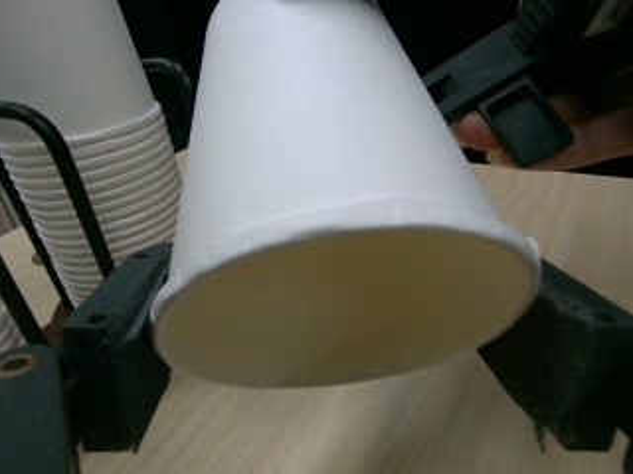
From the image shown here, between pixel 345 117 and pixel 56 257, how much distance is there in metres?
0.190

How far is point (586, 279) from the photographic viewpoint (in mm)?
237

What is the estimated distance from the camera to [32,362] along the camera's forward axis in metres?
0.061

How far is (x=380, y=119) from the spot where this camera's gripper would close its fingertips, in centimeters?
5.5

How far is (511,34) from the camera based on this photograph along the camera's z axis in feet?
0.490

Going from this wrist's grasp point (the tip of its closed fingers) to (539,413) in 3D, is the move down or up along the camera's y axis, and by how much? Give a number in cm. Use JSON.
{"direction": "down", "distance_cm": 2.2}

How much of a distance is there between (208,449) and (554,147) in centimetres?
16.5

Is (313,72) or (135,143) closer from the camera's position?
(313,72)

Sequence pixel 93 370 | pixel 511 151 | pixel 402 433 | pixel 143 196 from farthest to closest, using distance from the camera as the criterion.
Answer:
pixel 143 196 → pixel 402 433 → pixel 511 151 → pixel 93 370

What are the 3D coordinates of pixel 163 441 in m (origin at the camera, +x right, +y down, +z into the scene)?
(-0.062, 0.083, 0.170)

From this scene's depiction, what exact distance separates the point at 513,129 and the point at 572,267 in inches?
5.48

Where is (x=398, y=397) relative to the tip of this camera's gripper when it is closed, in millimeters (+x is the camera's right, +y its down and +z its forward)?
(31, 60, 66)

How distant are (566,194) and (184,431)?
30.1 centimetres

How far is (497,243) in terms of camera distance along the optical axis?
58mm

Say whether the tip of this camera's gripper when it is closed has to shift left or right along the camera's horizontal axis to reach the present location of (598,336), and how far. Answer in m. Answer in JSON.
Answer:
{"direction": "right", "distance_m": 0.037}

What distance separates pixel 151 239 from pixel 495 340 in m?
0.165

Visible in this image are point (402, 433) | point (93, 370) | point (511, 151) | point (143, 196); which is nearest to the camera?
point (93, 370)

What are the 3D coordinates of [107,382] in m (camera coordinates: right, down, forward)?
(-0.032, 0.022, 0.064)

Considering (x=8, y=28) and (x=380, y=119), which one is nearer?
(x=380, y=119)

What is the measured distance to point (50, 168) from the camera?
0.170 m

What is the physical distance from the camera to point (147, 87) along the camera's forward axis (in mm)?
193

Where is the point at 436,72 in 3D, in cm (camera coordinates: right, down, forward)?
(4.3, -5.9, 15.6)

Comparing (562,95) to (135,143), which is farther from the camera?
(135,143)

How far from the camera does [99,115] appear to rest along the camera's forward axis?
17.2 cm

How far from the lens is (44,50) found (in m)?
0.156

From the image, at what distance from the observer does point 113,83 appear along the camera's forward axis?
17.4cm
